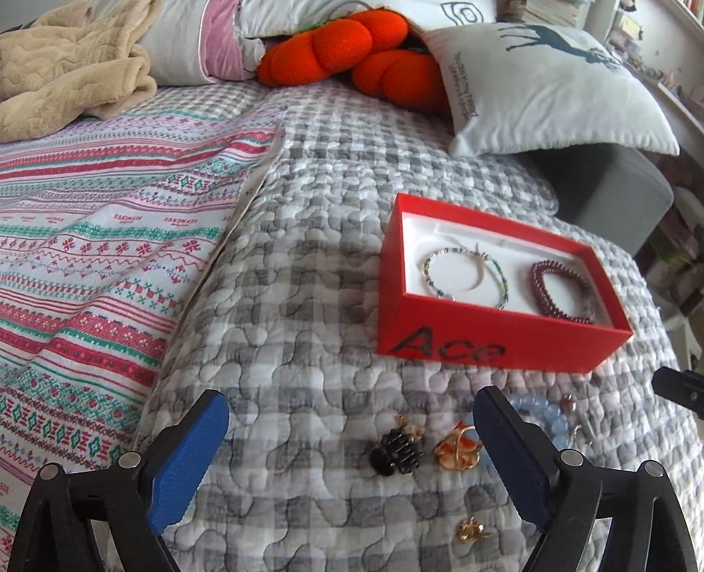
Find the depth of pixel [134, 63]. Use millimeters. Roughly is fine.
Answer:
I'd say 380 millimeters.
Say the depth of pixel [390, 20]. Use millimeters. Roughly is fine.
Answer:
506 millimeters, roughly.
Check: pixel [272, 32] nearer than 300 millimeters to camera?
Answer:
no
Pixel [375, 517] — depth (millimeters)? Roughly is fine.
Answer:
The camera is 131 millimeters from pixel [375, 517].
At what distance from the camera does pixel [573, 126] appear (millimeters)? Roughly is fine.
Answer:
Estimated at 338 millimeters.
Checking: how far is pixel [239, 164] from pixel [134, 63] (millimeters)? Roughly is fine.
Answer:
Just about 375 millimeters.
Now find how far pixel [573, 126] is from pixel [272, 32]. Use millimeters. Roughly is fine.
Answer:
695 millimeters
